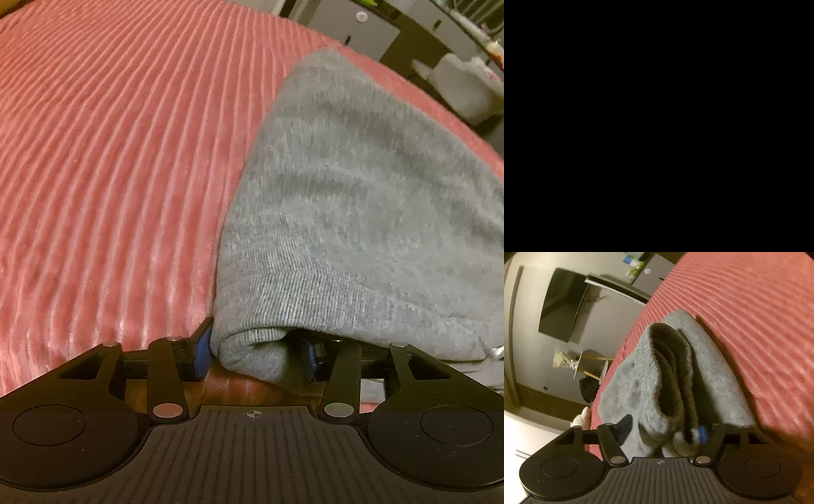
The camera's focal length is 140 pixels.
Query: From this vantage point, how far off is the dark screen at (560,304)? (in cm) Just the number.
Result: 130.1
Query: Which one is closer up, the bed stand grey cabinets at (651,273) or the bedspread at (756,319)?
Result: bedspread
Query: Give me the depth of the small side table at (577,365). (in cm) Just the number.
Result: 178.6
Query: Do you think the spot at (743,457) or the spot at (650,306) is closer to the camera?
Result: spot at (743,457)
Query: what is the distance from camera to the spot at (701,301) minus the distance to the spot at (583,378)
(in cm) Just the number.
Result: -196.7
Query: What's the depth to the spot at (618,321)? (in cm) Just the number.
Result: 180.6
